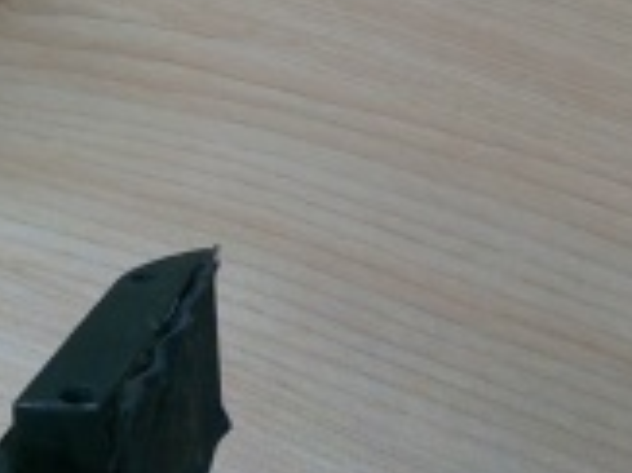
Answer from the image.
Given pixel <56, 409> and pixel <288, 269>, return the one farther from the camera. -> pixel <288, 269>
Pixel <575, 25> or pixel <343, 265>, which one's closer? -> pixel <343, 265>
Estimate how far pixel <575, 25> lies from pixel <552, 300> in the physical scene. I need it in mm. Number only. -> 97
Please report the distance between the lens and pixel <552, 300>. I need it in mm. Number only. -> 179
